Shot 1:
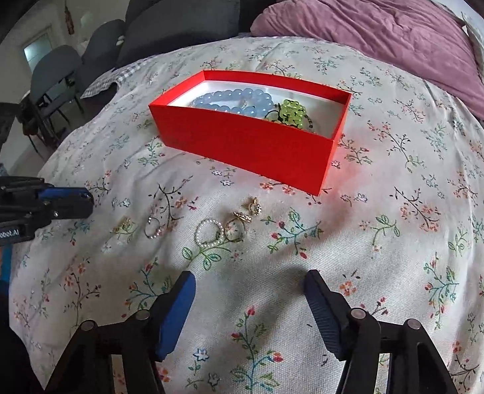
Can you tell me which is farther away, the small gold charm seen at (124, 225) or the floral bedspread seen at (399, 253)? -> The small gold charm is the farther one.
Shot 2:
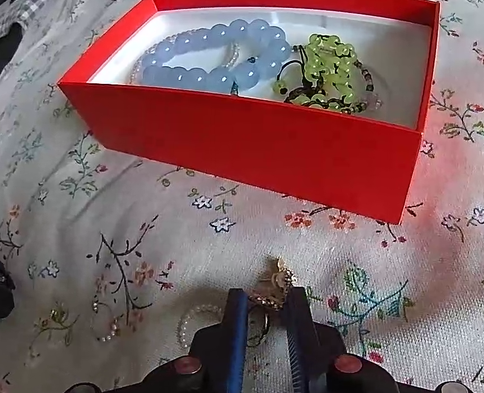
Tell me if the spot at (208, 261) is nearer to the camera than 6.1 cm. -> no
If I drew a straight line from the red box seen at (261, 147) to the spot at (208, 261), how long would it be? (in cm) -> Looks like 5.1 cm.
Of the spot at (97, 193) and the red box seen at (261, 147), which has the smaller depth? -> The red box seen at (261, 147) is nearer.
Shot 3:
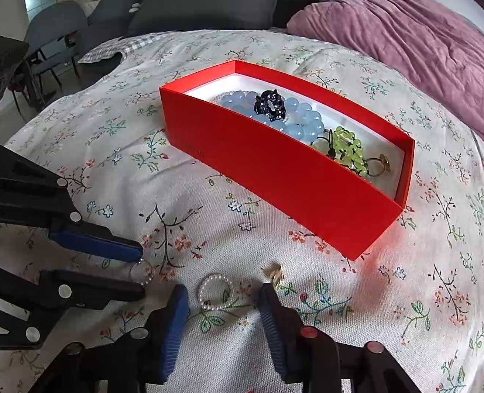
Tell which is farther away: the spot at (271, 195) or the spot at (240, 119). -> The spot at (271, 195) is farther.
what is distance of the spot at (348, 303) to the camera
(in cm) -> Approximately 10.6 cm.
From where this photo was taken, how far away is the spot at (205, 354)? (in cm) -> 8.9 cm.
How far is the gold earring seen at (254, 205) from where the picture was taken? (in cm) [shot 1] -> I'd estimate 15.2 cm.
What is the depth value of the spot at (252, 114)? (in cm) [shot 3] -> About 15.7 cm from the camera.
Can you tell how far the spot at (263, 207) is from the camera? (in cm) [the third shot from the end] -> Roughly 15.1 cm.
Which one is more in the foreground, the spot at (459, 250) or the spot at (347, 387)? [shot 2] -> The spot at (347, 387) is closer to the camera.
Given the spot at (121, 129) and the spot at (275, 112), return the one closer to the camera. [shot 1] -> Looks like the spot at (275, 112).
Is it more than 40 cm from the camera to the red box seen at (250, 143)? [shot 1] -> no
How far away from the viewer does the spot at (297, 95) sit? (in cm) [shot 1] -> Depth: 18.3 cm.
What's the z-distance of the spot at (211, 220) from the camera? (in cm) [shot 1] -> About 14.9 cm.
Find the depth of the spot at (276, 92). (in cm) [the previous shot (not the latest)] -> The spot at (276, 92) sits about 14.4 cm away.
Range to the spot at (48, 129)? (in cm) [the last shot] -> Roughly 24.9 cm from the viewpoint.
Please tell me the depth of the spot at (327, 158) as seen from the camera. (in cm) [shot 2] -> Looks like 11.9 cm.
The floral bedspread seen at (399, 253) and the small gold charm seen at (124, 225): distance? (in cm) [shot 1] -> ~21.9 cm
